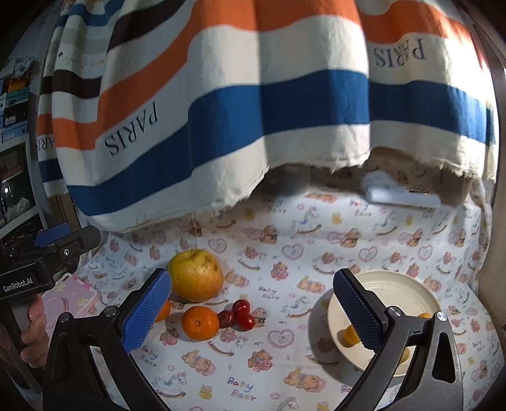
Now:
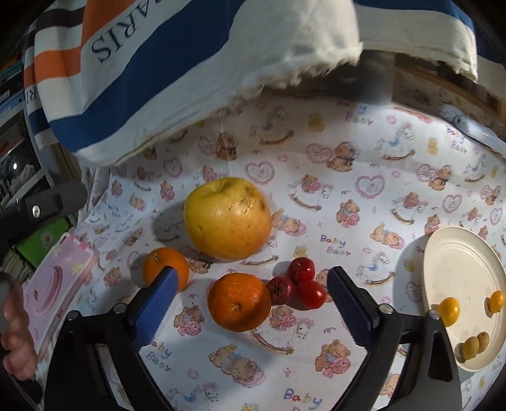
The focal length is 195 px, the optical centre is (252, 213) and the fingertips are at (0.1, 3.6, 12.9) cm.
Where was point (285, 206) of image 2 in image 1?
[235, 267]
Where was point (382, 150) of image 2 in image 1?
[296, 227]
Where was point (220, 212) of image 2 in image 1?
[190, 271]
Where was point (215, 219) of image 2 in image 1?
[187, 275]
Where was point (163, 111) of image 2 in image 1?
[156, 207]
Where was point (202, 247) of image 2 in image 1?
[179, 292]
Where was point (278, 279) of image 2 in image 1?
[224, 311]
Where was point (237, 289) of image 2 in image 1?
[197, 313]
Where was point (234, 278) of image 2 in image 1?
[196, 308]
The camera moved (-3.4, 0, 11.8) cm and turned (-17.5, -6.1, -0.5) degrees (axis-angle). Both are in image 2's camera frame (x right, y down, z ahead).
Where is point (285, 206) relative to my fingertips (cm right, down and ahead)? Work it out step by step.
Match in image 1: (235, 267)
Lens distortion: small
With the camera's turn undone = (235, 267) rotated by (17.5, 6.1, 0.5) degrees = (256, 206)
Parallax in x = 256 − 285 = -29 px
Pixels from centre = 256 − 252 = 4 px
Depth = (focal length × move right − pixels from centre × move ahead) ÷ parallax = (195 × (-3.4) − 4 × 11.8) ÷ (-29) = (-663 − 47.2) ÷ (-29) = -710.2 ÷ (-29) = 24.5 cm
Right of the camera = (x − centre x) × depth ÷ focal length = (285 − 252) × 24.5 ÷ 195 = 4.1 cm
Down from the camera = (y − centre y) × depth ÷ focal length = (206 − 213) × 24.5 ÷ 195 = -0.9 cm
From the fingertips = (right, down, depth) − fingertips = (4.1, -0.9, 24.5) − (0.1, 3.6, 12.9) = (4.0, -4.5, 11.6) cm
If I closed now, would that point be between the fingertips? no
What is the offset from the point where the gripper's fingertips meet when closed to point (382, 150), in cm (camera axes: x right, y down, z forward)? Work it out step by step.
Match in image 1: (296, 227)
Lens distortion: too large to triangulate
Estimated depth ≈ 15.5 cm
Right of the camera ≈ 13.0 cm
Down from the camera ≈ -6.3 cm
From the fingertips = (right, down, depth) − fingertips = (13.0, -6.3, 15.5) − (0.1, 3.6, 12.9) = (12.9, -9.9, 2.6) cm
If I closed now, would that point be between the fingertips? no
